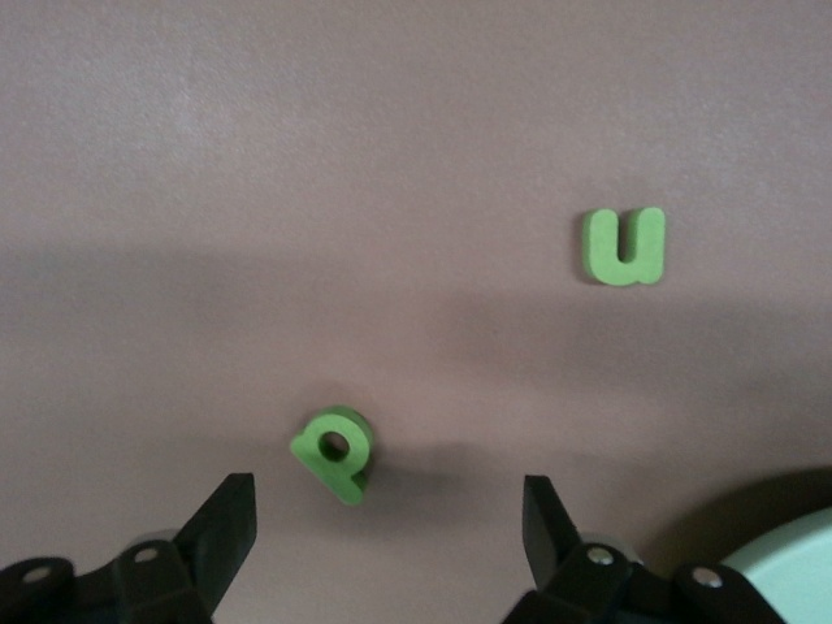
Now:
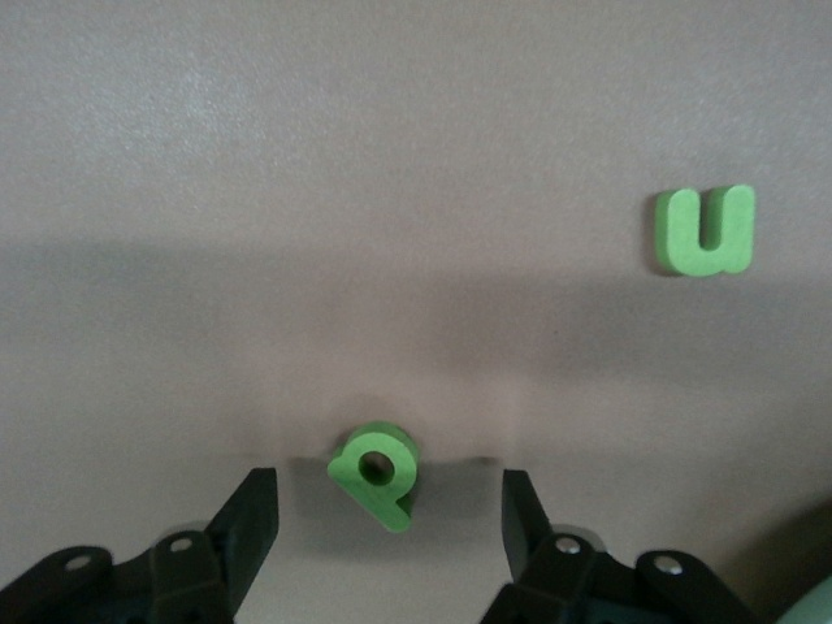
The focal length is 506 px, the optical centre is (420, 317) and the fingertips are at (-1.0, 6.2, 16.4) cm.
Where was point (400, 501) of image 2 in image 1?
[354, 476]
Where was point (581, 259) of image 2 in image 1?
[518, 267]
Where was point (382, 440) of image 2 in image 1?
[340, 421]
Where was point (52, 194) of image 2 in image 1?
[56, 196]
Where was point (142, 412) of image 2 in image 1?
[128, 391]
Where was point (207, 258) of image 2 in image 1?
[190, 256]
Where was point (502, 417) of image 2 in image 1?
[449, 407]
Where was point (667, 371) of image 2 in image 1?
[593, 368]
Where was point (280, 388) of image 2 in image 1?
[251, 373]
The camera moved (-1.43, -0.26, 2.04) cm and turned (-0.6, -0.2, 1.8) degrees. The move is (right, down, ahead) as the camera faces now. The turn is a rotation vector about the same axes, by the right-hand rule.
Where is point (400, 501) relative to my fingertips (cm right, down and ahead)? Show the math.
Same point in image 1: (354, 476)
Lens distortion: small
With the camera's turn undone = (354, 476) rotated by (0.6, 0.2, -1.8) degrees = (361, 472)
Parallax in x = 361 - 400 = -39 px
Pixels from centre = 361 - 420 = -59 px
Depth = (focal length * move right - pixels from centre * move ahead) / parallax = (506 * (-1.43) - (-59) * 2.04) / (-39) = (-723.58 - (-120.36)) / (-39) = -603.22 / (-39) = 15.5 cm
Right of the camera = (x - centre x) * depth / focal length = (400 - 420) * 15.5 / 506 = -0.6 cm
Down from the camera = (y - centre y) * depth / focal length = (501 - 317) * 15.5 / 506 = 5.6 cm
From the fingertips = (right, down, depth) - fingertips = (-0.6, 5.6, 15.5) - (-1.0, 6.2, 16.4) = (0.4, -0.6, -0.9) cm
Between the fingers? yes
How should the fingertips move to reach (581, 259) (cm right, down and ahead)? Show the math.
Same point in image 1: (518, 267)
Lens distortion: small
With the camera's turn undone = (518, 267) rotated by (0.6, 0.2, -1.8) degrees = (518, 259)
Parallax in x = 518 - 581 = -63 px
Pixels from centre = 518 - 420 = 98 px
Depth = (focal length * move right - pixels from centre * move ahead) / parallax = (506 * (-1.43) - 98 * 2.04) / (-63) = (-723.58 - 199.92) / (-63) = -923.5 / (-63) = 14.7 cm
Right of the camera = (x - centre x) * depth / focal length = (581 - 420) * 14.7 / 506 = 4.7 cm
Down from the camera = (y - centre y) * depth / focal length = (259 - 317) * 14.7 / 506 = -1.7 cm
From the fingertips = (right, down, depth) - fingertips = (4.7, -1.7, 14.7) - (-1.0, 6.2, 16.4) = (5.7, -7.9, -1.7) cm
Between the fingers? no
